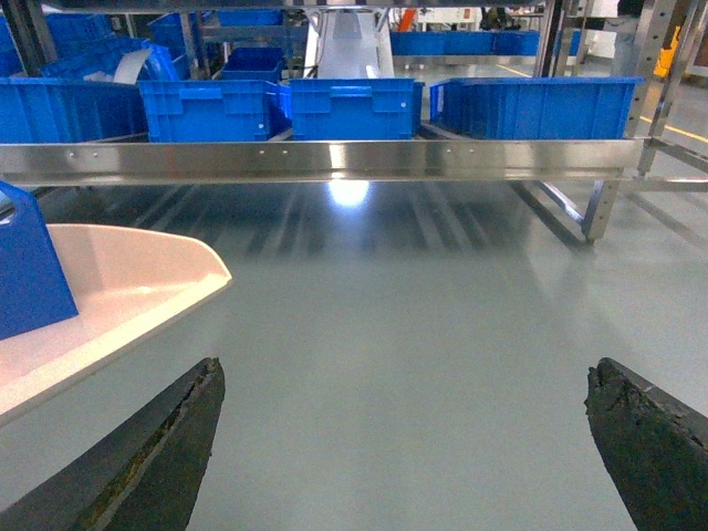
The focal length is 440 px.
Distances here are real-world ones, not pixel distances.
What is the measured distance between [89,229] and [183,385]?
25.4cm

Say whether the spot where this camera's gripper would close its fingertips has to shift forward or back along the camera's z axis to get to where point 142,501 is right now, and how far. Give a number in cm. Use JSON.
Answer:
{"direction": "back", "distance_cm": 3.0}

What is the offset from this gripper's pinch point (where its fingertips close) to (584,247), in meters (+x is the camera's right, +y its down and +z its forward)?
(0.716, -0.109, 1.334)

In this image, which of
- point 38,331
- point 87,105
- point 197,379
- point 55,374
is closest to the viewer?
point 197,379

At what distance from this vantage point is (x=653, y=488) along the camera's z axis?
7.9 cm

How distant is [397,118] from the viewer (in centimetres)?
116.1

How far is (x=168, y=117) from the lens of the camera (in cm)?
115.9

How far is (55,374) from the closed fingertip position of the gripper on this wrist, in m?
0.185

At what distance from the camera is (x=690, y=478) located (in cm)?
7.2

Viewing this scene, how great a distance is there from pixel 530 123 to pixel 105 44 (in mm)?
1391

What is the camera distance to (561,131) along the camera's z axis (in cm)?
115.7

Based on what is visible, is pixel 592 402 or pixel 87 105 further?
pixel 87 105

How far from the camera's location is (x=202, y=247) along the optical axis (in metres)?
0.294

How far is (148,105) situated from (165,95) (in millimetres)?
51

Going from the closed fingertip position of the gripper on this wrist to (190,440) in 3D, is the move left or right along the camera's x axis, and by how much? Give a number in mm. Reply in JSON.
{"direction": "left", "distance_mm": 42}

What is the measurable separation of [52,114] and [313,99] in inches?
24.62

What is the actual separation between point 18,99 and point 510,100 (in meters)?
1.187

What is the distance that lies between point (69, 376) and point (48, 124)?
1.134m

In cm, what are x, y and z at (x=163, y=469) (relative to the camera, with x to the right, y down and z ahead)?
(-3.4, 3.4, 7.5)

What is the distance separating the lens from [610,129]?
115.9 centimetres

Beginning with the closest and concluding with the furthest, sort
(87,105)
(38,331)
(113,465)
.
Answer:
(113,465)
(38,331)
(87,105)

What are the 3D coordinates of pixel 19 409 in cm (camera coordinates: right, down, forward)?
(-14.7, 5.9, 18.9)

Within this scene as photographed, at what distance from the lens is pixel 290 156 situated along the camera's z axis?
1122 mm

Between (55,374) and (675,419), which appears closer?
(675,419)

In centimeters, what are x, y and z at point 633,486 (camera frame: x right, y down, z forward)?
(5.2, 4.1, 8.5)

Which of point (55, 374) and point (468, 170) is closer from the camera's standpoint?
point (55, 374)

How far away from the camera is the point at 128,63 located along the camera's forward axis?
1.443m
